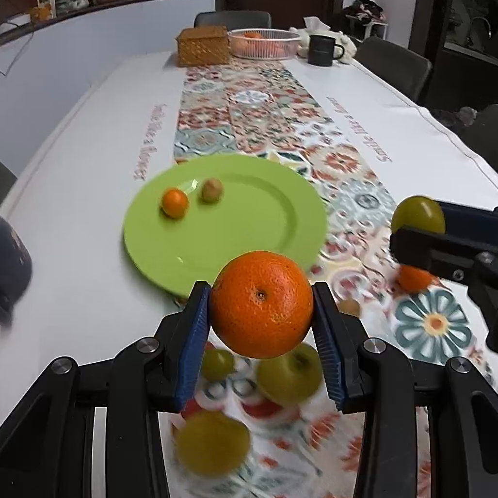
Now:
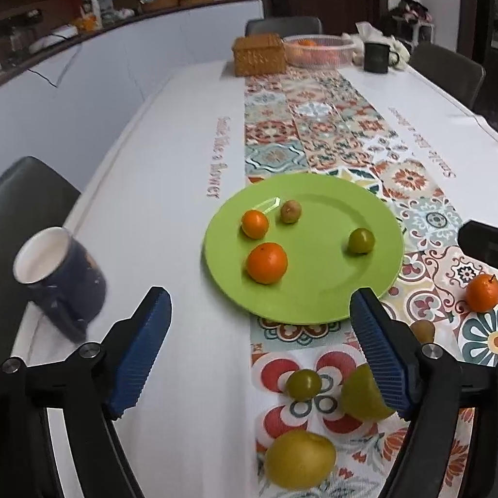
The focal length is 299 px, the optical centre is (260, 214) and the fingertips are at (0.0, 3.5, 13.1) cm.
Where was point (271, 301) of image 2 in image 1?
[185, 278]
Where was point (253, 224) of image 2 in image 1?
[172, 202]
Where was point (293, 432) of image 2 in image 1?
[206, 415]
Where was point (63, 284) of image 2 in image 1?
out of view
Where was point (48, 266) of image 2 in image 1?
out of view
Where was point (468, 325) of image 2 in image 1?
[401, 306]
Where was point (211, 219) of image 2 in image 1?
[133, 199]
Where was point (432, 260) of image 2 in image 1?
[360, 240]
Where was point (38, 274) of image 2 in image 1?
out of view
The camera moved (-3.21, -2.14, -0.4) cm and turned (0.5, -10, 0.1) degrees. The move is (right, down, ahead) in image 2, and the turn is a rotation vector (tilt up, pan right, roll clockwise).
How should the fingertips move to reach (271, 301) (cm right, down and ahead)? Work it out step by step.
Same point in image 1: (185, 278)
Lens distortion: too large to triangulate
Estimated depth ≈ 27.1 cm
Right of the camera ≈ 1.0 cm
Down from the camera ≈ 8.1 cm
Offset = (right, down, depth) - fingertips = (1.0, 8.1, 27.1) - (0.0, 3.5, 13.1) = (1.0, 4.6, 14.0) cm
Between the fingers? no
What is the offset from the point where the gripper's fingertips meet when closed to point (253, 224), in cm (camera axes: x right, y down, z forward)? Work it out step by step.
Same point in image 1: (172, 202)
Lens distortion: too large to triangulate
Estimated depth ≈ 32.9 cm
Right of the camera = (x - centre x) * depth / focal length = (253 - 260) * 32.9 / 299 = -0.8 cm
Down from the camera = (y - centre y) * depth / focal length = (224 - 214) * 32.9 / 299 = 1.1 cm
Offset = (right, down, depth) - fingertips = (-0.8, 1.1, 32.9) - (0.0, 3.5, 13.1) = (-0.8, -2.4, 19.8) cm
Between the fingers? no
